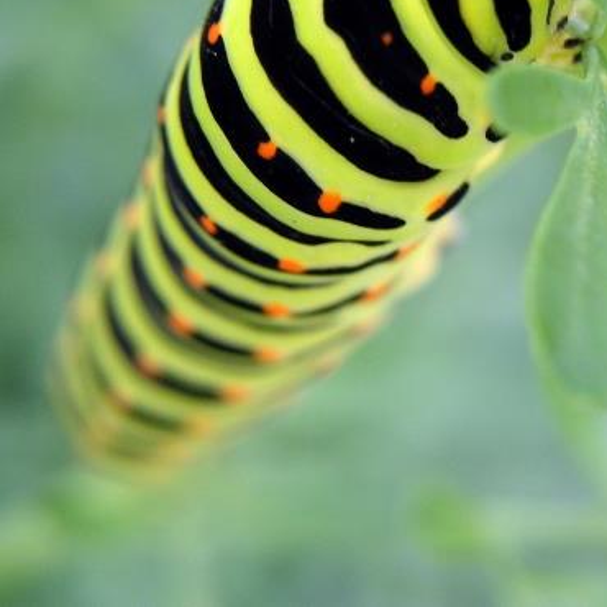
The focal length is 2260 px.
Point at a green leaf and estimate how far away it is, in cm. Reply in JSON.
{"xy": [586, 268], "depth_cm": 8.2}
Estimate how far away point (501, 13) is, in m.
0.081
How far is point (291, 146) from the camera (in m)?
0.084
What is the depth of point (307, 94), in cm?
8.3
